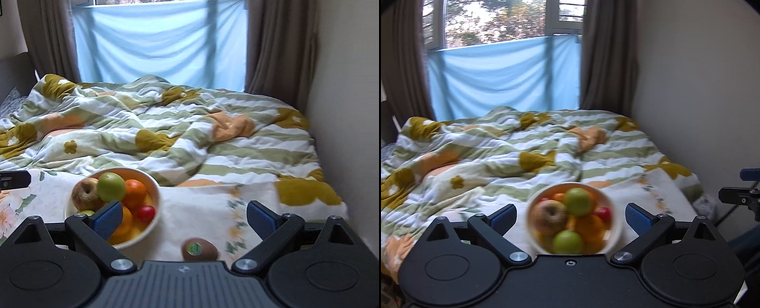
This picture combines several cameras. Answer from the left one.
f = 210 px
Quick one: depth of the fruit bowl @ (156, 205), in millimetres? 375 millimetres
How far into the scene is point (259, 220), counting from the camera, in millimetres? 112 millimetres
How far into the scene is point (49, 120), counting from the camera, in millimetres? 881 millimetres
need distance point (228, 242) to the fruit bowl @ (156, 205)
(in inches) 5.7 inches
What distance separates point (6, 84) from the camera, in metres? 1.039 metres
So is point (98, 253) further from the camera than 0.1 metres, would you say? No
